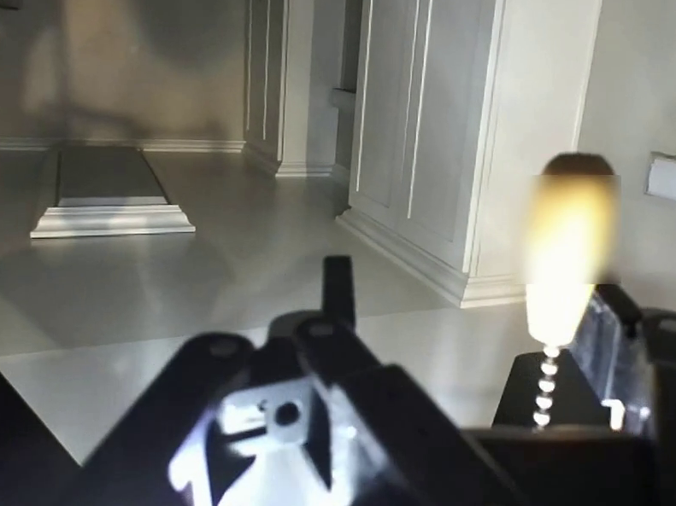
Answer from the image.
is the spot at (161,316) more distant from the lens than the spot at (135,95)
True or false?

false

How much more depth does the spot at (81,137) have than the spot at (586,105)? In feet, please. Roughly is fine. Number only.

5

does the spot at (122,126) sit further than 7ft away from the lens
True or false?

true

Compute the depth of the spot at (6,84) in camera coordinates. In feet, please. Roughly is fine. Number only.

9

